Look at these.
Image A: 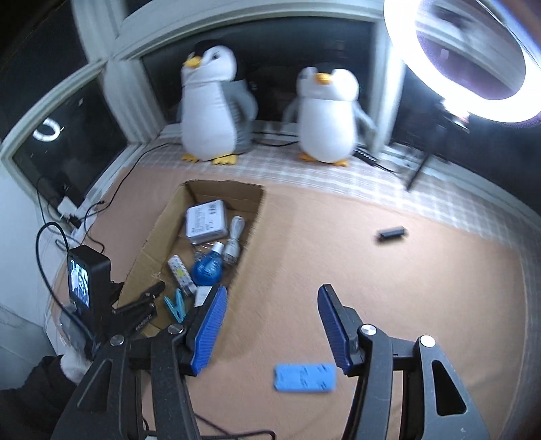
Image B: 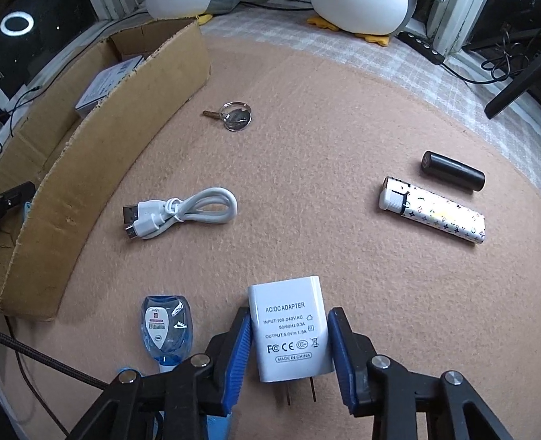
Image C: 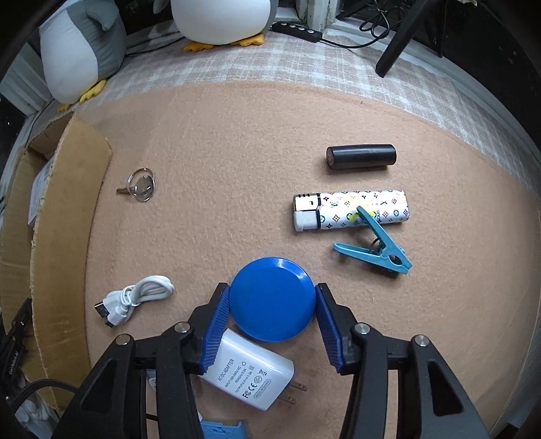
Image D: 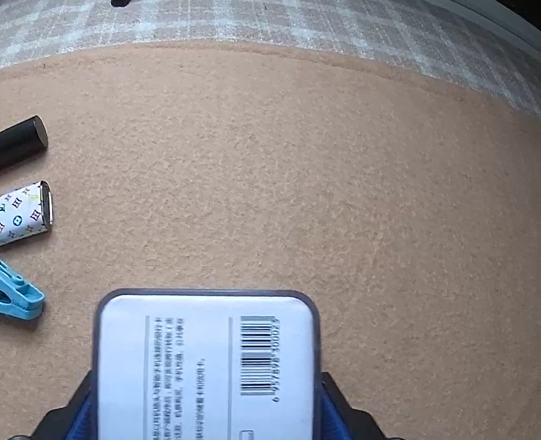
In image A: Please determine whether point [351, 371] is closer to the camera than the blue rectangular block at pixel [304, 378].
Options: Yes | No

Yes

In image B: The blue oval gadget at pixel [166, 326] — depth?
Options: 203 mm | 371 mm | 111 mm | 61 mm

111 mm

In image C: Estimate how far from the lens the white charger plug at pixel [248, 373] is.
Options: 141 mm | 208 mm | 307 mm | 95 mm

95 mm

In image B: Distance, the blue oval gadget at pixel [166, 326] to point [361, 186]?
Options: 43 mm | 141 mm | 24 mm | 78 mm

141 mm

